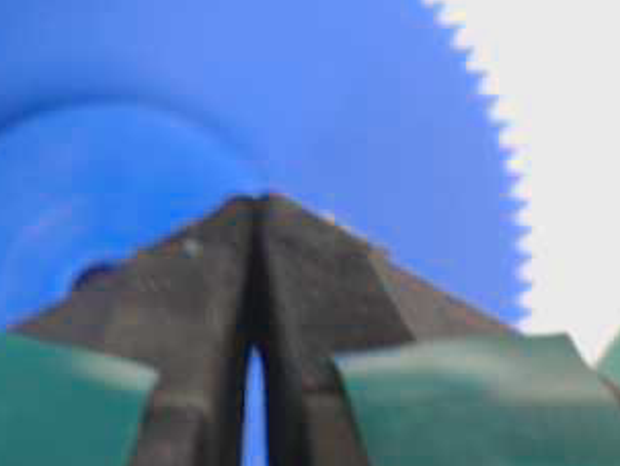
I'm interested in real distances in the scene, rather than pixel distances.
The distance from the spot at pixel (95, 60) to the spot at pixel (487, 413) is 14.2cm.
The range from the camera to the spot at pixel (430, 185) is 22.8cm.
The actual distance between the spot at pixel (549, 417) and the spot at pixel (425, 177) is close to 14.9cm.
